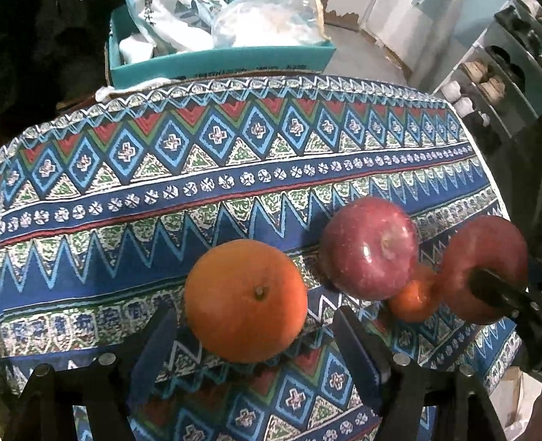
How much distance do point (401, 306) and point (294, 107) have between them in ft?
0.628

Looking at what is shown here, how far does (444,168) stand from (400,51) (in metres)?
1.470

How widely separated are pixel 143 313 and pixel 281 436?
12.5cm

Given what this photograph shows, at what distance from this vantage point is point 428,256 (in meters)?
0.215

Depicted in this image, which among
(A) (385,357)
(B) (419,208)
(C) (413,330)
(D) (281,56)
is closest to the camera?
(A) (385,357)

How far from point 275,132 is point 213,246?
0.360ft

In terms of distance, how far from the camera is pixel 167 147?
17.5cm

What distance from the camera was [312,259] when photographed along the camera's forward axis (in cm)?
18.2

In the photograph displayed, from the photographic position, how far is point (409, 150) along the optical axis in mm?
261

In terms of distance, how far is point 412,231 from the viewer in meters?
0.145

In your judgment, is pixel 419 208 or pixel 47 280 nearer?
pixel 47 280

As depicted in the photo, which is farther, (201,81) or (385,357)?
(201,81)

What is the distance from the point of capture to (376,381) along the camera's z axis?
64 mm

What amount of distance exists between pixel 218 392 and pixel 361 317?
0.119 meters

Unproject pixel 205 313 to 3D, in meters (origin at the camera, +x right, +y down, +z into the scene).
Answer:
(-0.030, 0.042, 0.106)

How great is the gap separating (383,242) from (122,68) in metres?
0.328

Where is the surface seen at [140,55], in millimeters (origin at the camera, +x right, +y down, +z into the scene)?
(-192, -260, 283)

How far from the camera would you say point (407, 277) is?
5.46 inches

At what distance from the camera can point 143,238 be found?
0.494ft

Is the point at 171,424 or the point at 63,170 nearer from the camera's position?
the point at 171,424

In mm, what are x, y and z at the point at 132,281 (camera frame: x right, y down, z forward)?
(-87, 37, 137)

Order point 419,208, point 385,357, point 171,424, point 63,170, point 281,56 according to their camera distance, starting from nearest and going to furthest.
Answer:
point 385,357 < point 171,424 < point 63,170 < point 419,208 < point 281,56

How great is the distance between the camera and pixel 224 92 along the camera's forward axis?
0.195 meters
